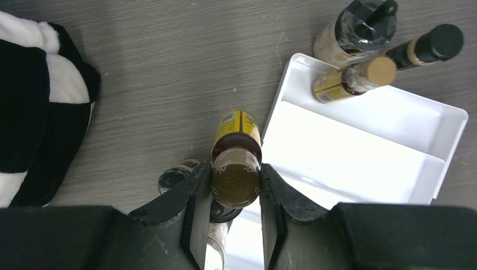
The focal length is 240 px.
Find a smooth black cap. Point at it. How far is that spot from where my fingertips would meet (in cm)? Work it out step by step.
Where the fingertips would meet: at (234, 165), depth ≈ 14.9 cm
Smooth black cap: at (439, 44), depth ≈ 27.4 cm
Ahead = object depth − fingertip depth = 27.4 − 14.9 = 12.5 cm
Right of the fingertips ≈ 23.2 cm
Down from the fingertips ≈ -12.3 cm
Straight-line distance = √(ahead² + right² + down²) = √(12.5² + 23.2² + (-12.3)²) = 29.1 cm
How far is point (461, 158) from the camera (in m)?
0.389
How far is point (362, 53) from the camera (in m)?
0.283
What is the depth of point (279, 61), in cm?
37.8
